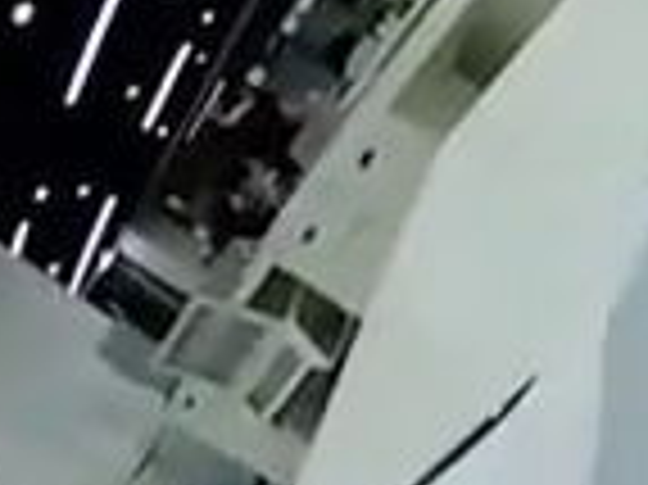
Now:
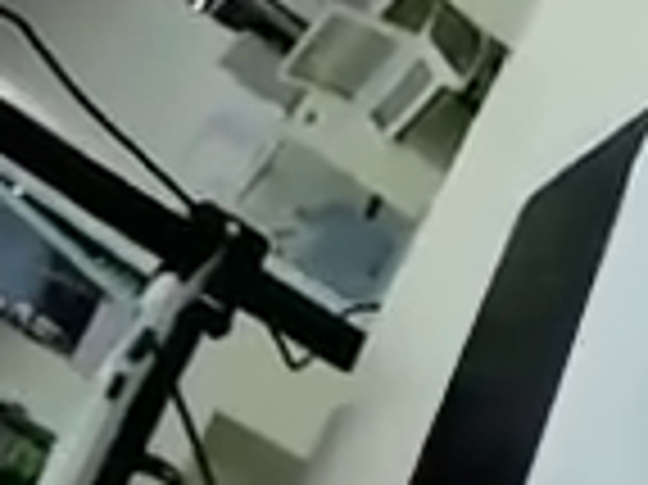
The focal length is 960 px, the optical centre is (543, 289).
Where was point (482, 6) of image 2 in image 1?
[342, 290]
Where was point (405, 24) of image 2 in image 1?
[270, 311]
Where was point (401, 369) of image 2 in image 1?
out of view
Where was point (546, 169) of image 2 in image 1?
out of view
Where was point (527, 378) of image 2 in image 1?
out of view
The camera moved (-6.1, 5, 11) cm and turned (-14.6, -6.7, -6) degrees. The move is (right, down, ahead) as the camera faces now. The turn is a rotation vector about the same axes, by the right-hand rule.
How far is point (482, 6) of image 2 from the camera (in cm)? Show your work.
In image 1: (342, 290)
Lens distortion: too large to triangulate
Estimated depth ≈ 285.3 cm
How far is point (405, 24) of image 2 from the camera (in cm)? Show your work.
In image 1: (270, 311)
Lens distortion: too large to triangulate
Estimated depth ≈ 324.2 cm
